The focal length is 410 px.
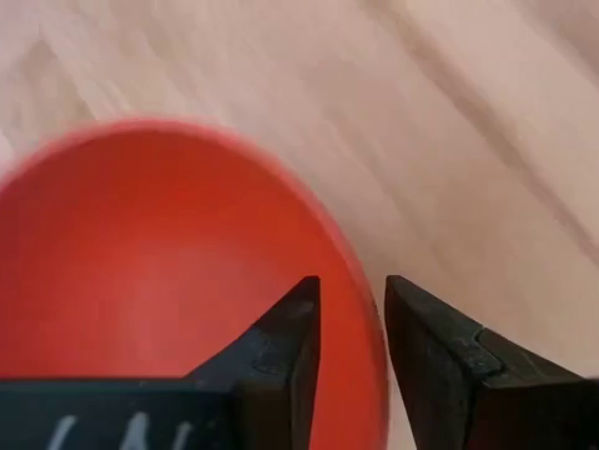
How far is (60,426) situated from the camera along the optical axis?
3.6 centimetres

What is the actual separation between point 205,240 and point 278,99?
75 mm

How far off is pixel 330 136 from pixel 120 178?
8.7cm

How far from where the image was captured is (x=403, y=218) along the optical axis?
0.168 metres

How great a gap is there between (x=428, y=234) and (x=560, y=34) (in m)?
0.100

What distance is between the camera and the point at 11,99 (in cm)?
22.9

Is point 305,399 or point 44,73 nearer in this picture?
point 305,399

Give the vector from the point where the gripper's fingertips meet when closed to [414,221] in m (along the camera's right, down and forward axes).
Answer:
(0.032, -0.021, 0.058)

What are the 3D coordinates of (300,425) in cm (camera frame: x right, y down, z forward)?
(0.0, 3.4, 6.9)

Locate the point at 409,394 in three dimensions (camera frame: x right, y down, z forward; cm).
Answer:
(2.4, 3.7, 8.6)

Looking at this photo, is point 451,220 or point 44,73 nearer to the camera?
point 451,220

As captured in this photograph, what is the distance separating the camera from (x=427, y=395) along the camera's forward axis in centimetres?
7.6

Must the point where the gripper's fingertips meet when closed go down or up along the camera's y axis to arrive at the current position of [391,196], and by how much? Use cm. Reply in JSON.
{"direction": "up", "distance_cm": 3.2}

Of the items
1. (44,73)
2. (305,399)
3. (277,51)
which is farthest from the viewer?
(44,73)

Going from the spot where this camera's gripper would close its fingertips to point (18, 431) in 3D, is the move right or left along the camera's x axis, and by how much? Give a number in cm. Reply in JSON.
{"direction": "left", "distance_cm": 4.1}

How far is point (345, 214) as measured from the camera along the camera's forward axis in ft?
0.572

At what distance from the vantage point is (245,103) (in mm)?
193

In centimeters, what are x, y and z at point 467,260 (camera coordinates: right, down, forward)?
(6.8, 1.4, 15.9)

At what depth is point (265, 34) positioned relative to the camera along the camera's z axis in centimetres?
19.5

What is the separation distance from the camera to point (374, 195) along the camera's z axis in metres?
0.172

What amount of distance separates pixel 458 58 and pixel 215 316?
151 mm

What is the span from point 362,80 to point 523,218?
0.090m

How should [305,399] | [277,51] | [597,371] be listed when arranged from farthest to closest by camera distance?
[277,51] → [597,371] → [305,399]

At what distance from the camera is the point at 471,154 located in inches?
6.47

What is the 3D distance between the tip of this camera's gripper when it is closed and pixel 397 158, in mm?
84

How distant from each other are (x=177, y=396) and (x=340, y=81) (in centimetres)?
17.1

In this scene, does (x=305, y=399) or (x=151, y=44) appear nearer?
(x=305, y=399)
